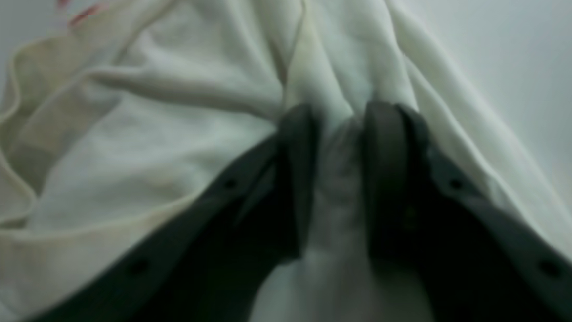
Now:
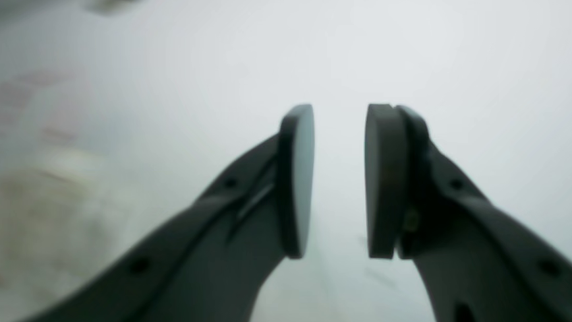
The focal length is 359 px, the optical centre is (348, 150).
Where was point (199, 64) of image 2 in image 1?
out of view
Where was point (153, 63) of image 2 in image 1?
out of view
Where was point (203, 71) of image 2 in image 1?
out of view
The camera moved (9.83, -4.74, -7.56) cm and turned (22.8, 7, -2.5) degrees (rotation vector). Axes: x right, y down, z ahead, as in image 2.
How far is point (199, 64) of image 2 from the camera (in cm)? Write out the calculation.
In image 1: out of view, so can't triangulate
Depth ~ 31.1 cm
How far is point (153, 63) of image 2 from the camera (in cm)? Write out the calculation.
In image 1: out of view, so can't triangulate
Depth ~ 33.2 cm
